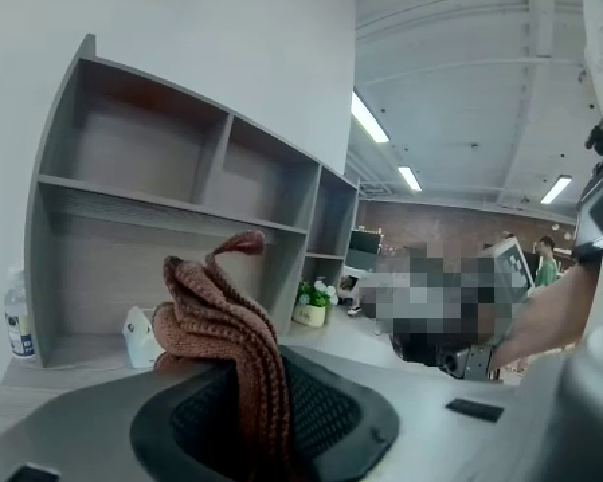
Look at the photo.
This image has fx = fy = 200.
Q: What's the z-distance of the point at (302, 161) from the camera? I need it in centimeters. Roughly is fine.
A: Roughly 60 centimeters.
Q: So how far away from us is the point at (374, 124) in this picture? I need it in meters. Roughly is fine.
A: 2.16 meters or so.
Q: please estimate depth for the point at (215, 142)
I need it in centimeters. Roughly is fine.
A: Its depth is about 39 centimeters.
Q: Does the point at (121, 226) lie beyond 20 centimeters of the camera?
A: yes
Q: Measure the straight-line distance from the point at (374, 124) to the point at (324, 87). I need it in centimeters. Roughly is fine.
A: Estimated: 170 centimeters.
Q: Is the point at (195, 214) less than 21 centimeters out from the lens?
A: no
